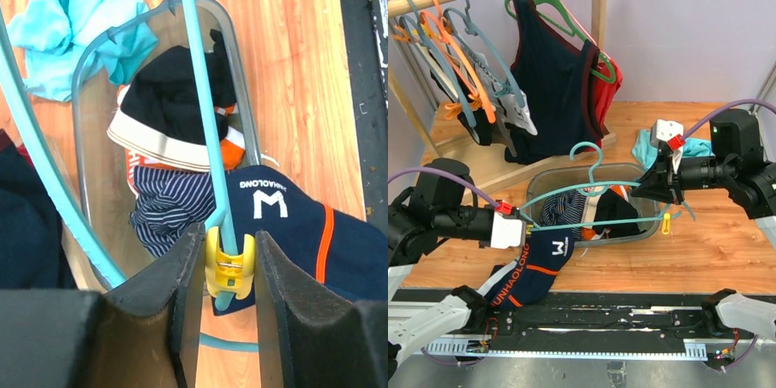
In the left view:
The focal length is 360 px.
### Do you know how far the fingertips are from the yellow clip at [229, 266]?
About 0.013 m from the yellow clip at [229, 266].

